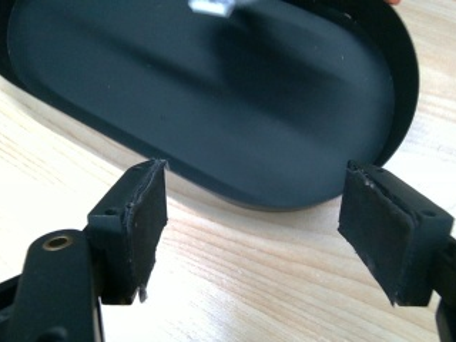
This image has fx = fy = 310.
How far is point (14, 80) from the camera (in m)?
0.216
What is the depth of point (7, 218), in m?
0.205
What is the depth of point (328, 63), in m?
0.203
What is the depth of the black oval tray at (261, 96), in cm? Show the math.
True size: about 23.6 cm
Edges: (50, 104), (415, 104)
Size in pixels = 415 - 50 = 365 px
Depth = focal length * true size / size in pixels = 310 * 23.6 / 365 = 20.0 cm
